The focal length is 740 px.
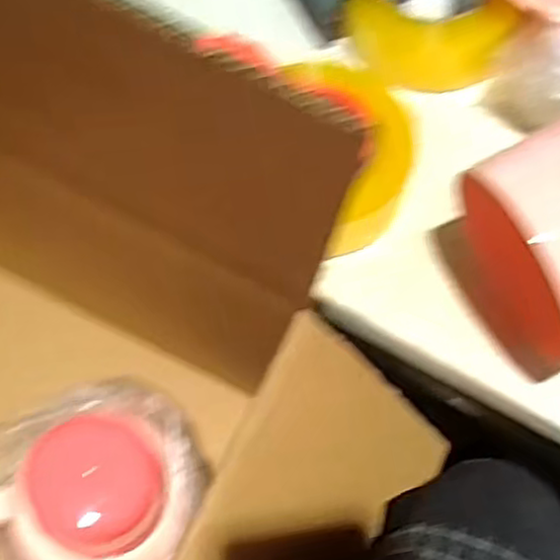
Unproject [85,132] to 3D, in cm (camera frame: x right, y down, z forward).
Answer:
(-12.3, -9.3, 49.4)

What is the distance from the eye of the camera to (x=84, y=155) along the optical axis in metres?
0.50

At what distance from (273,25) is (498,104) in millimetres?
199

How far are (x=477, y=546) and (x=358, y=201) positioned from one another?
0.24 metres

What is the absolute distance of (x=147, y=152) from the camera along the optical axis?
0.50 m

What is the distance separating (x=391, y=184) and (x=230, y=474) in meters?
0.22

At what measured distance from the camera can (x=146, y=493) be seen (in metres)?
0.44

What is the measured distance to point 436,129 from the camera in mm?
597

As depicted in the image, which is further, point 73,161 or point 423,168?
point 423,168

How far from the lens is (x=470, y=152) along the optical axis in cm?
59.6

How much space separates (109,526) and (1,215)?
442mm

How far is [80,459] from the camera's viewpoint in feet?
1.41

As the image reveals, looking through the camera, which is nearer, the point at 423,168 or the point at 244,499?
the point at 244,499

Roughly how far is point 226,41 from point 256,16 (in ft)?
0.39

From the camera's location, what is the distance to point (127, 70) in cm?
49.0

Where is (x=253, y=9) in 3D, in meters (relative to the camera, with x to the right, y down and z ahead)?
(-0.021, -0.225, 0.649)

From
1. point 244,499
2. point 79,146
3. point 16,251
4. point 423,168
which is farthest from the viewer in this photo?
point 16,251

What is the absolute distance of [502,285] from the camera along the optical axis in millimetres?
477

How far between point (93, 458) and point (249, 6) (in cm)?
40.6

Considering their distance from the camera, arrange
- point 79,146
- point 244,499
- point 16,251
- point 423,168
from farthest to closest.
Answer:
point 16,251 → point 423,168 → point 79,146 → point 244,499

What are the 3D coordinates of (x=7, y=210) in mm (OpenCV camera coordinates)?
(-272, -68, 778)

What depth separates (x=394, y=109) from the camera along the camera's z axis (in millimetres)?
510
